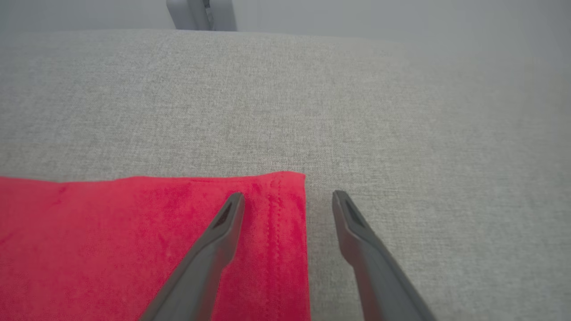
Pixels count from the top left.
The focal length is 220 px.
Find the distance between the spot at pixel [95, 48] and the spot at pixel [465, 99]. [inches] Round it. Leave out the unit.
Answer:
11
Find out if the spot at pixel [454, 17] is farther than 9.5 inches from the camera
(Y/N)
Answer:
Y
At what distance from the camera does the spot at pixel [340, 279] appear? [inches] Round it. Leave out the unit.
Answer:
4
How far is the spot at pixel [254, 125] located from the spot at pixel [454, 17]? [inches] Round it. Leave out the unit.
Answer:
17
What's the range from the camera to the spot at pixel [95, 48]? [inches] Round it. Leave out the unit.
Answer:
6
